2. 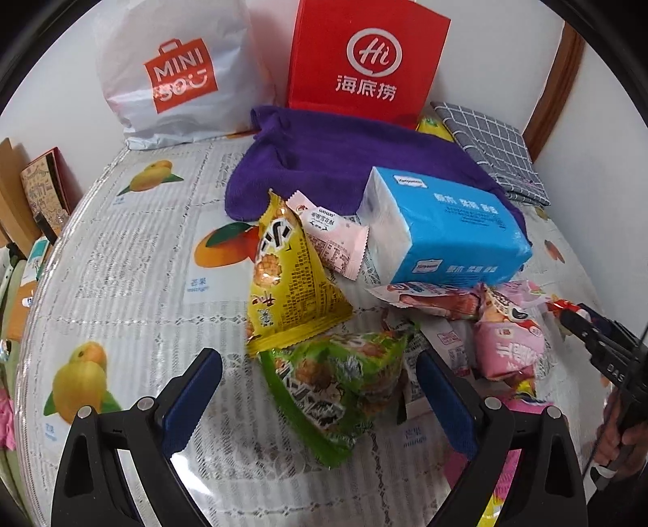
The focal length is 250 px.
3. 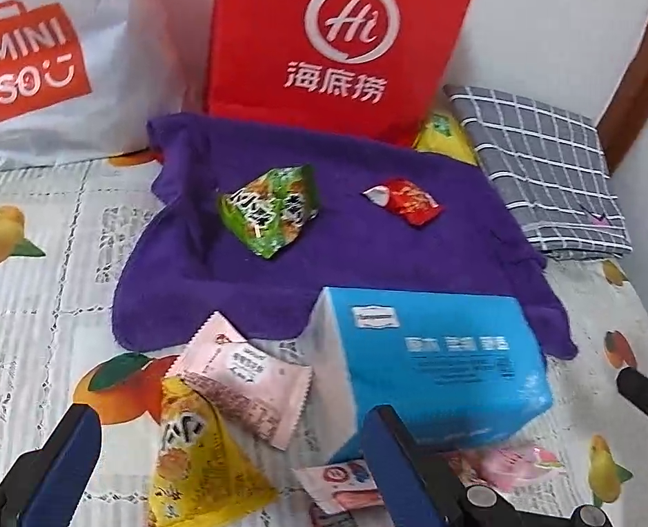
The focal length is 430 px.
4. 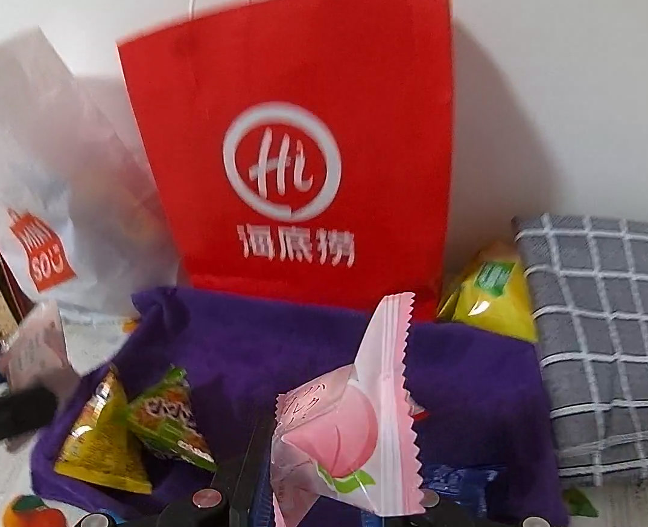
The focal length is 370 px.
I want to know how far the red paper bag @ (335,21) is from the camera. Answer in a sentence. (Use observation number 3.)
Relative to the camera, the red paper bag @ (335,21) sits at a depth of 33 cm.
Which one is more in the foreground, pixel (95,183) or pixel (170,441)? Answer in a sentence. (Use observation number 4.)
Comparing pixel (95,183) with pixel (170,441), the nearer to the camera is pixel (170,441).
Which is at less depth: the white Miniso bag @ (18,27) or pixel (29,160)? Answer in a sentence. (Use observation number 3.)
In the comparison between the white Miniso bag @ (18,27) and pixel (29,160), the closer to the camera is the white Miniso bag @ (18,27).
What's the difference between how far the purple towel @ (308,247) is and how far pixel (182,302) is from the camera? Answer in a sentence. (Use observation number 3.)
Behind pixel (182,302), at a greater camera distance, sits the purple towel @ (308,247), by 10 cm.
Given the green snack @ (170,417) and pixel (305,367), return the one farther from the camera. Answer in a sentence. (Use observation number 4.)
Between the green snack @ (170,417) and pixel (305,367), the greater distance from the camera belongs to pixel (305,367).
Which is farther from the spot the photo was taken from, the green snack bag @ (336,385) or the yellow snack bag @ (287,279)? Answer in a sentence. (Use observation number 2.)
Looking at the green snack bag @ (336,385) and the yellow snack bag @ (287,279), the one further back is the yellow snack bag.
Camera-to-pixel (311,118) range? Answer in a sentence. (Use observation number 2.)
The photo places pixel (311,118) at a depth of 32 cm.
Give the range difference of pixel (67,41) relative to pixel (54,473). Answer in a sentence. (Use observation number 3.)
Depth-wise, pixel (67,41) exceeds pixel (54,473) by 18 cm.
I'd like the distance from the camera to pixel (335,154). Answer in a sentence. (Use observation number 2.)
Along the camera's viewing axis, pixel (335,154) is 30 cm out.
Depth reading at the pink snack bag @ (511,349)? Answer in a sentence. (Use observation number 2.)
By my estimate, the pink snack bag @ (511,349) is 11 cm from the camera.
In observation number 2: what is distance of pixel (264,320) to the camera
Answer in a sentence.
The estimated depth of pixel (264,320) from the camera is 14 cm.
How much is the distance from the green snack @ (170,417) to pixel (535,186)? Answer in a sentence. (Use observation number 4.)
The real-world distance between the green snack @ (170,417) and pixel (535,186) is approximately 37 cm.
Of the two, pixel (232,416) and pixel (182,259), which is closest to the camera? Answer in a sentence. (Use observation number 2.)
Of pixel (232,416) and pixel (182,259), the one in front from the camera's view is pixel (232,416).
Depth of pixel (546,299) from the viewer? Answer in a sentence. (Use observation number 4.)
Relative to the camera, pixel (546,299) sits at a depth of 25 cm.
